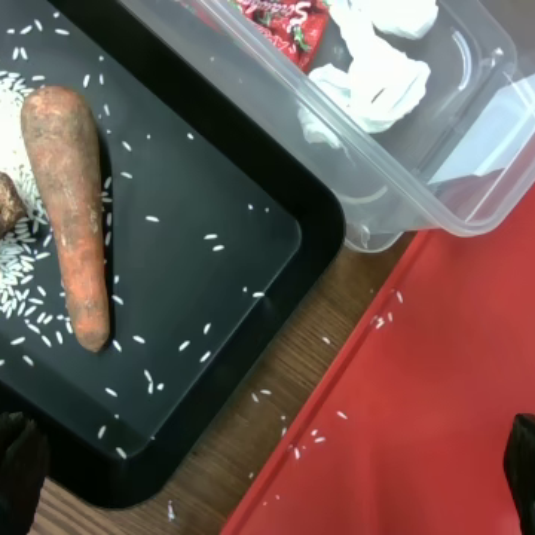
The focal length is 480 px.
**What left-right shift would put the TCP in line with the carrot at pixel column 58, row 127?
A: 9.9 centimeters left
B: 9.9 centimeters right**
A: 9.9 centimeters left

**What is the forward (approach-axis) distance from the jaw tips to the carrot?
A: 32.7 centimeters
B: 15.5 centimeters**
B: 15.5 centimeters

